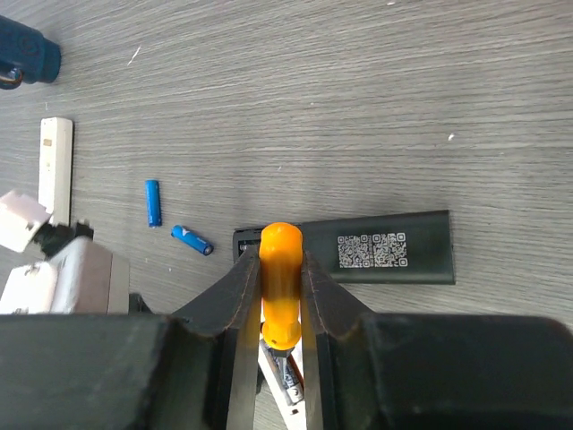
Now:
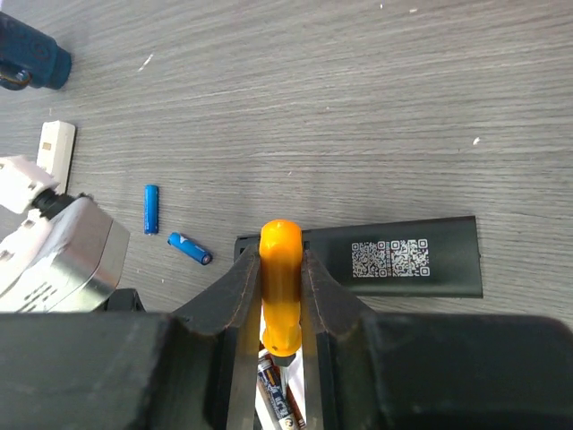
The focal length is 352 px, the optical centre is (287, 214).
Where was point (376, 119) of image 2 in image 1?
[358, 115]
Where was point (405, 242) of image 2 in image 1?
[385, 235]
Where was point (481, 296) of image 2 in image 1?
[454, 282]
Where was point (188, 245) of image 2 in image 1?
[190, 236]
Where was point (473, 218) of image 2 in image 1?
[446, 211]
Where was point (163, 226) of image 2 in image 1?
[166, 218]
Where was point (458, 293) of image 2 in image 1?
[433, 281]
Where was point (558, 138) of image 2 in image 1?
[525, 134]
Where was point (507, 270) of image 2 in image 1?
[477, 258]
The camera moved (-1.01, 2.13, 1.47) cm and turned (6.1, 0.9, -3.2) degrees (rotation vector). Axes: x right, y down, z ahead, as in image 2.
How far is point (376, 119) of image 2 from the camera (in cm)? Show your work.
In image 1: (358, 115)
Lens distortion: small
Without the rotation = (358, 115) rotated by (-6.1, -0.9, 3.2) degrees = (355, 158)
Disparity in y = 158 - 119 = 39 px
Pixels from centre = 158 - 214 = -56 px
Depth = (focal length * move down - pixels from centre * move ahead) / disparity = (352 * 2.13 - (-56) * 1.47) / 39 = (749.76 - (-82.32)) / 39 = 832.08 / 39 = 21.3 cm
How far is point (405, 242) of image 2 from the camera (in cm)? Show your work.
In image 1: (385, 235)
Lens distortion: small
Without the rotation = (385, 235) rotated by (-6.1, -0.9, 3.2) degrees = (378, 278)
Disparity in y = 278 - 242 = 36 px
Pixels from centre = 278 - 214 = 64 px
Depth = (focal length * move down - pixels from centre * move ahead) / disparity = (352 * 2.13 - 64 * 1.47) / 36 = (749.76 - 94.08) / 36 = 655.68 / 36 = 18.2 cm
